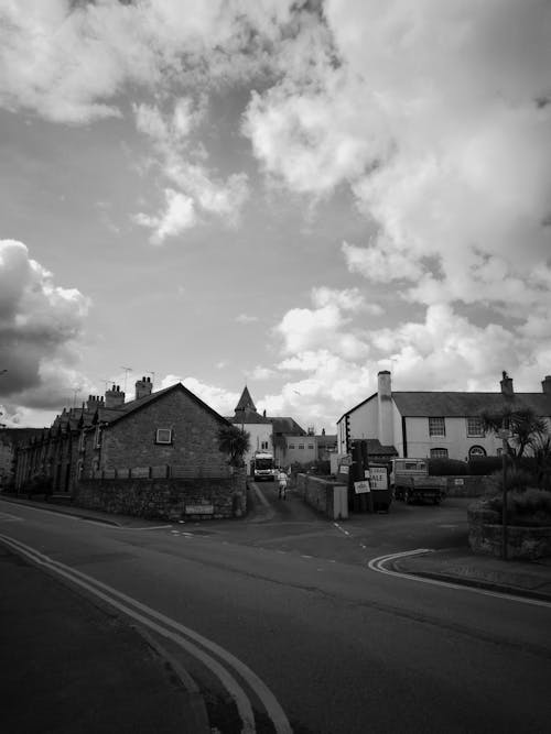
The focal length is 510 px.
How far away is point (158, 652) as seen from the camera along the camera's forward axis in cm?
560

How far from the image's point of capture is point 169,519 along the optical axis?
2528 cm

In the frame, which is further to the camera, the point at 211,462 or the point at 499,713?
the point at 211,462

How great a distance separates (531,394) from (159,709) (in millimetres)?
55397

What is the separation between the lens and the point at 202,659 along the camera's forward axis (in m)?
5.34

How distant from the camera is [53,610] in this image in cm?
763

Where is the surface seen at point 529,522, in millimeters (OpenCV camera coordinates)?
(6293, 3849, 12570)

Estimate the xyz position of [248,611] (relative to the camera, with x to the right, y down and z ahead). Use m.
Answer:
(-0.39, 3.54, 7.34)

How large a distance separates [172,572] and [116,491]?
20534mm

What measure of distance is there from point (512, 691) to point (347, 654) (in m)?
1.65

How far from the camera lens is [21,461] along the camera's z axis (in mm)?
73062

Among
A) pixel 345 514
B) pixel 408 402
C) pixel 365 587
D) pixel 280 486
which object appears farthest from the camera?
pixel 408 402

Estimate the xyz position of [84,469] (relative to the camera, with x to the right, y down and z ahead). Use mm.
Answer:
(-15790, 8464, 41906)

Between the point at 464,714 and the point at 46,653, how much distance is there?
4386 mm

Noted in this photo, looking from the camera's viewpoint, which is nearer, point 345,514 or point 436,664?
point 436,664

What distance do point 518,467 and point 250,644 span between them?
1301 cm

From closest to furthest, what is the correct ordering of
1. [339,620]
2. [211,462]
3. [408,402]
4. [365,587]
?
[339,620] < [365,587] < [211,462] < [408,402]

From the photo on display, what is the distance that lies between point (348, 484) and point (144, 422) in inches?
730

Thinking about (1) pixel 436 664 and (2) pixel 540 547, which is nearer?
(1) pixel 436 664

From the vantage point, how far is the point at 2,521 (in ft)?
78.1

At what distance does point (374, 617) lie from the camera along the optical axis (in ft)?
23.0

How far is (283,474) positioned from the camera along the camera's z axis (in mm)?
33000

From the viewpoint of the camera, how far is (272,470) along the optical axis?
53375 mm
